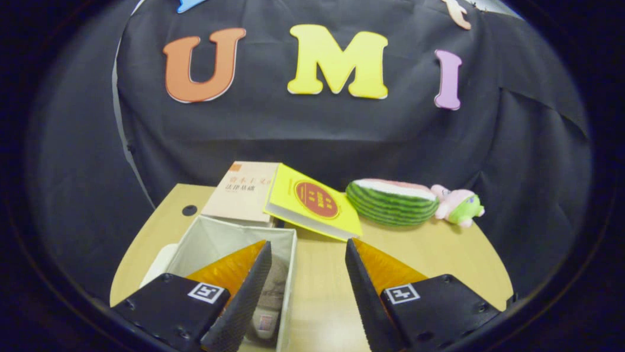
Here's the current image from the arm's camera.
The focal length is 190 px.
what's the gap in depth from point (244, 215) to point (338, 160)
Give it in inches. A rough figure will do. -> Roughly 13 inches
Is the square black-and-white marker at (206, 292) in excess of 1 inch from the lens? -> Yes
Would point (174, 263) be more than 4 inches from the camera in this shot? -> Yes
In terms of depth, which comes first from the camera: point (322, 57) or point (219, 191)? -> Point (219, 191)
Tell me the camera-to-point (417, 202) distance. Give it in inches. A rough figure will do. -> Roughly 18 inches
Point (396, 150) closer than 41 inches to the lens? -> Yes
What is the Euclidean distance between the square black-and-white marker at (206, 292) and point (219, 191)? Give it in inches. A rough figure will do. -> Roughly 17 inches
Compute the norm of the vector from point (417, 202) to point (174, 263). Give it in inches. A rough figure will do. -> Roughly 22 inches
